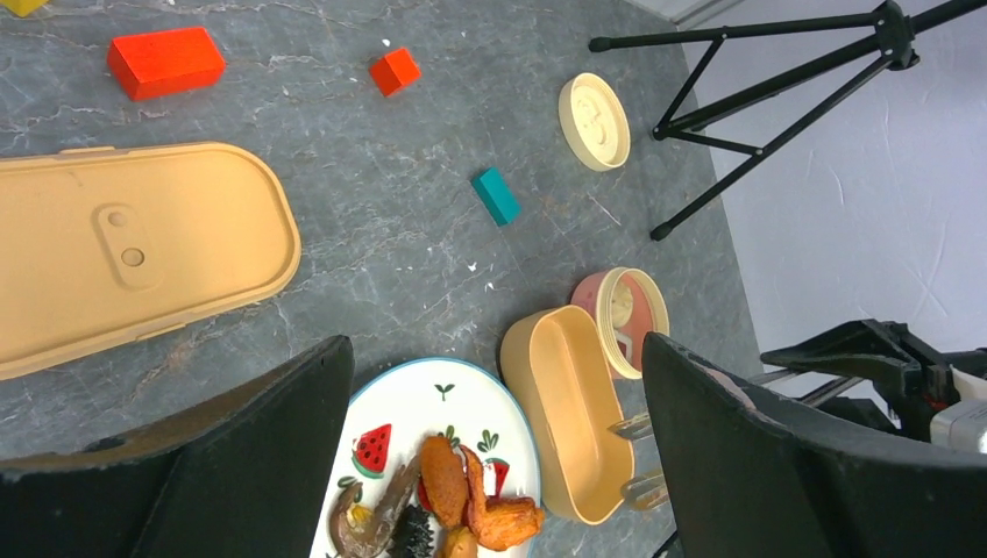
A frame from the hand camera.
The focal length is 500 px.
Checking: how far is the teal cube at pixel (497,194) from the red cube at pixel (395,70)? Roughly 14 centimetres in a straight line.
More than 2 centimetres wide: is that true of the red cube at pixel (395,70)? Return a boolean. true
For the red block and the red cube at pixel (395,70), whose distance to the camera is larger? The red cube is deeper.
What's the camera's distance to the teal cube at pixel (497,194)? That's 46 centimetres.
